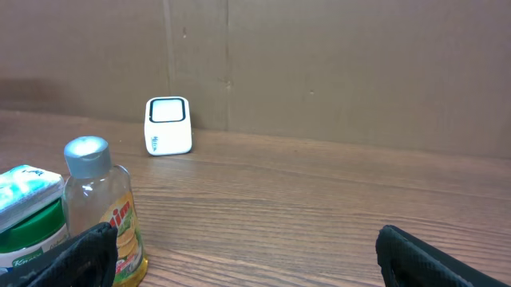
Want the bottle at [98, 202] closer to the image centre? Push it from which side, left or right? -> left
Turning the photo 90 degrees so its left edge becomes the bottom, would the bottle at [98, 202] be below or above the gripper? -> below
